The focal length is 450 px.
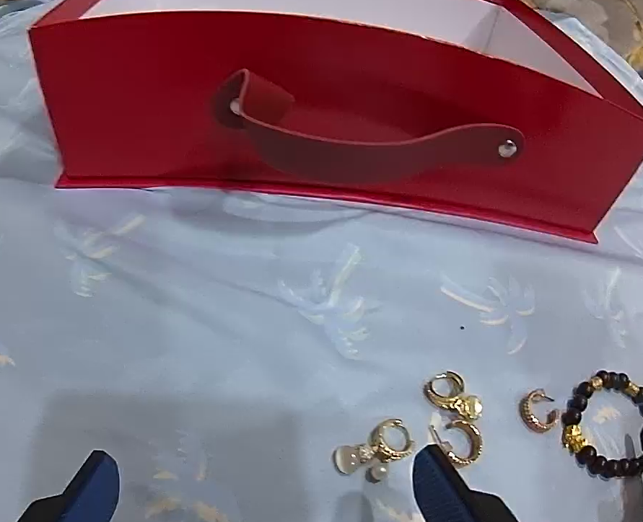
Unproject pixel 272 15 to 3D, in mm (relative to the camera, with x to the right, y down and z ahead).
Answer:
(-16, -99, 157)

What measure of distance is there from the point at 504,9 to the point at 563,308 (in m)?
0.309

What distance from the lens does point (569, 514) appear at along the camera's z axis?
0.440 feet

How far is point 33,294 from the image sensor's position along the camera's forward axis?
16.0cm

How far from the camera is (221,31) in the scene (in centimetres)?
16.0

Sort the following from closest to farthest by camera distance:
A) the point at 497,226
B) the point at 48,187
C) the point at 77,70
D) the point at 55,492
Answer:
the point at 55,492 < the point at 77,70 < the point at 48,187 < the point at 497,226

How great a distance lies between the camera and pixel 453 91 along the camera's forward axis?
7.27 inches

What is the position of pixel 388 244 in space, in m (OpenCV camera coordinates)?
(0.032, -0.008, 0.208)

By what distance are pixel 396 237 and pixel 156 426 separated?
0.450 feet

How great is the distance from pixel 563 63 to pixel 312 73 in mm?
231

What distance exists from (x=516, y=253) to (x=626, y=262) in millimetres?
99

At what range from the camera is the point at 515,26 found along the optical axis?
341 millimetres

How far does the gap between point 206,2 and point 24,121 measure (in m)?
0.200

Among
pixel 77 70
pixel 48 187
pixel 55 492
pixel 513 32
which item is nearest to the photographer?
pixel 55 492

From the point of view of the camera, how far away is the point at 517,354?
180 millimetres

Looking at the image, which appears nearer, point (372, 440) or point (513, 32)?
point (372, 440)

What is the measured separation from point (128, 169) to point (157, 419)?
0.133 m

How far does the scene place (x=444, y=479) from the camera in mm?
90

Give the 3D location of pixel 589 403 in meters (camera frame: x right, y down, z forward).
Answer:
(0.126, 0.058, 0.170)

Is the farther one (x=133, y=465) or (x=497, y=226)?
(x=497, y=226)

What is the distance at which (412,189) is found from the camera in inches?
9.02

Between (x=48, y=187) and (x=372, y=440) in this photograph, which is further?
(x=48, y=187)

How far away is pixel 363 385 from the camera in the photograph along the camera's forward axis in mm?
158
